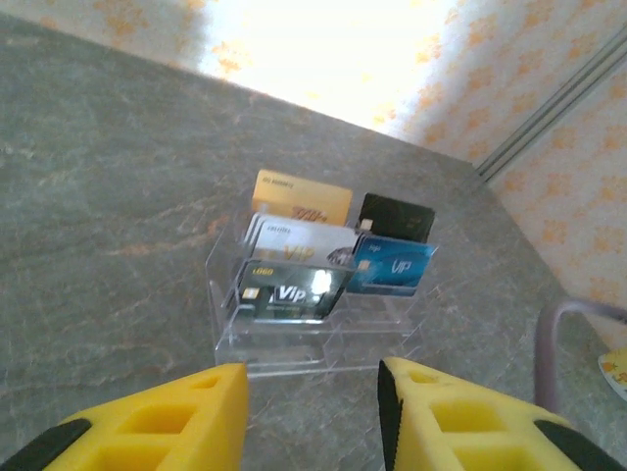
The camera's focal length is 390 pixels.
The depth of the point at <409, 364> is 9 cm.
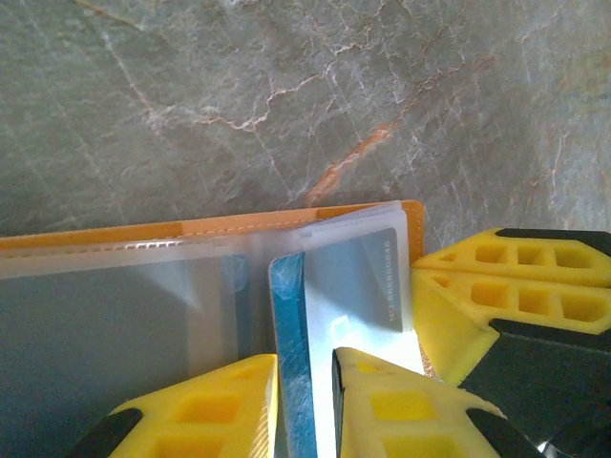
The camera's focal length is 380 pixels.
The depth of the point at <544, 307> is 11 cm.
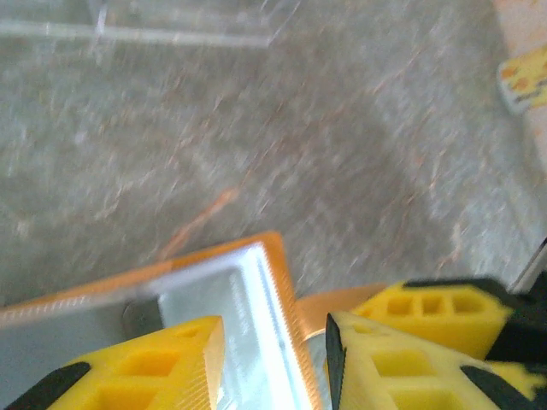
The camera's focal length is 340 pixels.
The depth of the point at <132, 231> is 14 cm.
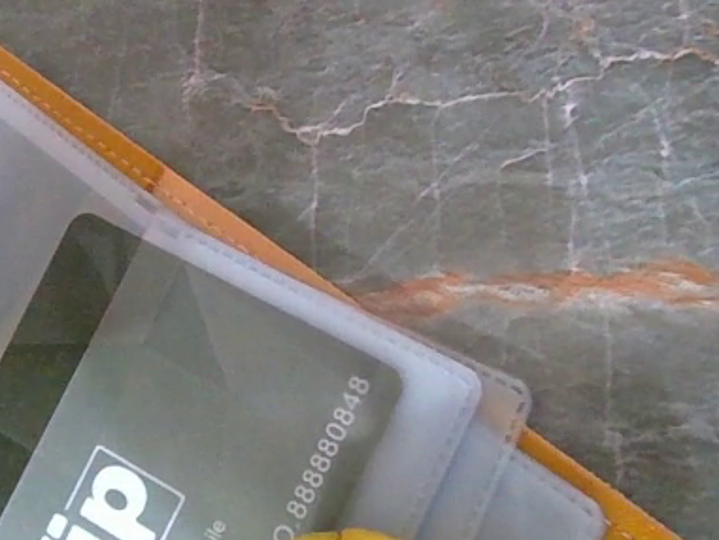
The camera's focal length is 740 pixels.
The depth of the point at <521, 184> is 10 cm.
